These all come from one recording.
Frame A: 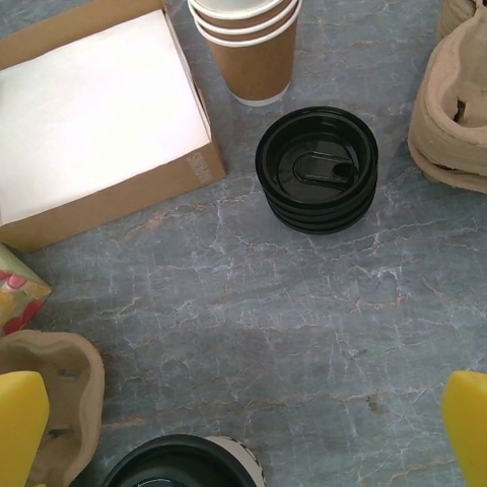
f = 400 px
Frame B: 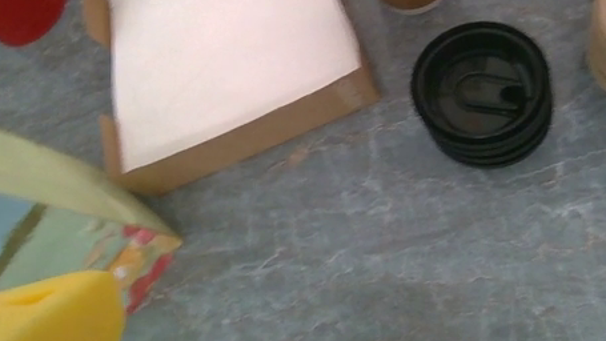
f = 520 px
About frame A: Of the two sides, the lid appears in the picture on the right.
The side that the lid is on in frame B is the right.
